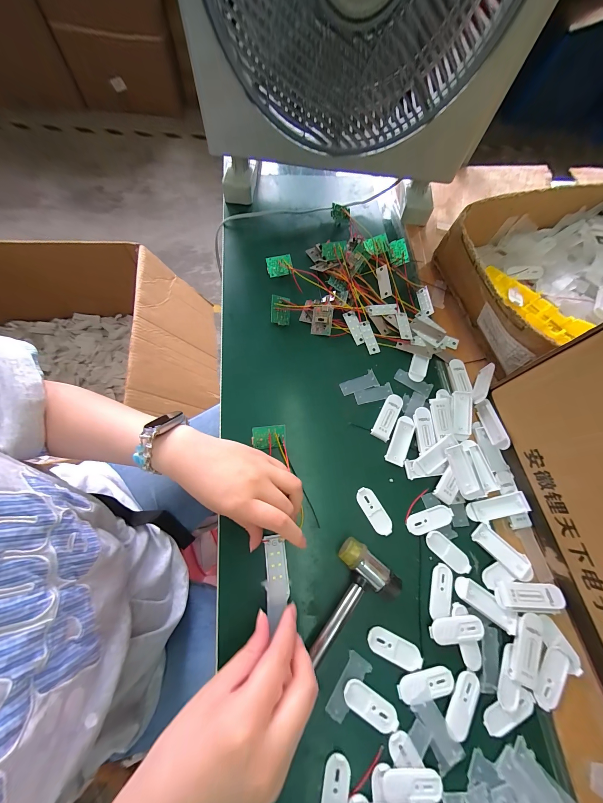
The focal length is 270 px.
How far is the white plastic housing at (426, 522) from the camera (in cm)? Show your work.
Opposite edges: (406, 528), (452, 512)
Physical span ≈ 5.1 cm
Span in pixels = √((452 - 406)² + (528 - 512)²) = 49 px
Distance from the camera = focal length × physical span / span in pixels = 270 × 5.1 / 49 = 28.1 cm
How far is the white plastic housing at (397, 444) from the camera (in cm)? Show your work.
Opposite edges: (409, 417), (393, 464)
Physical span ≈ 5.7 cm
Span in pixels = √((409 - 393)² + (464 - 417)²) = 50 px
Distance from the camera = focal length × physical span / span in pixels = 270 × 5.7 / 50 = 30.8 cm
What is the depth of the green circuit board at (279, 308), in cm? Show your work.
Opposite edges: (281, 296), (279, 326)
Physical span ≈ 3.9 cm
Span in pixels = √((281 - 279)² + (326 - 296)²) = 30 px
Distance from the camera = focal length × physical span / span in pixels = 270 × 3.9 / 30 = 35.1 cm
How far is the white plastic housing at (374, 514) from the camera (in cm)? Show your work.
Opposite edges: (359, 488), (389, 535)
Physical span ≈ 5.8 cm
Span in pixels = √((389 - 359)² + (535 - 488)²) = 56 px
Distance from the camera = focal length × physical span / span in pixels = 270 × 5.8 / 56 = 28.0 cm
